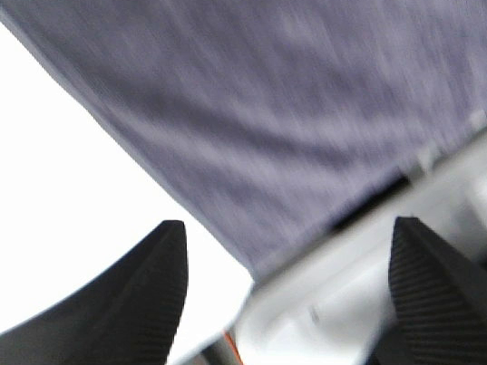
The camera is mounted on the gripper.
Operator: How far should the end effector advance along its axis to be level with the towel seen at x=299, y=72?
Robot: Projected onto the approach axis, the distance from the fingertips to the towel seen at x=299, y=72 comes to 16.7 centimeters.
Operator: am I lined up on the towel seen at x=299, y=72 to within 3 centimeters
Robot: yes
